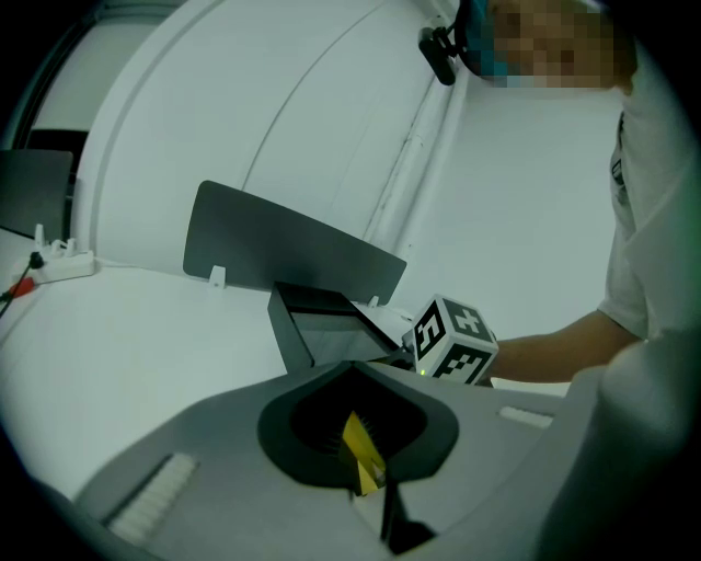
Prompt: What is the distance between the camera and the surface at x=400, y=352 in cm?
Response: 24.4 centimeters

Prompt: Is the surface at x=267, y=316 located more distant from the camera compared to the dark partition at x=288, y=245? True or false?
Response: False

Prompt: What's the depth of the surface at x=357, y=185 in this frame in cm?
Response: 61.7 centimeters

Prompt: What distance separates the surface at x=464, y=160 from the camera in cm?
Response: 78.6 centimeters

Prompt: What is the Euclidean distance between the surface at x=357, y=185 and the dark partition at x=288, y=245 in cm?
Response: 39.1 centimeters

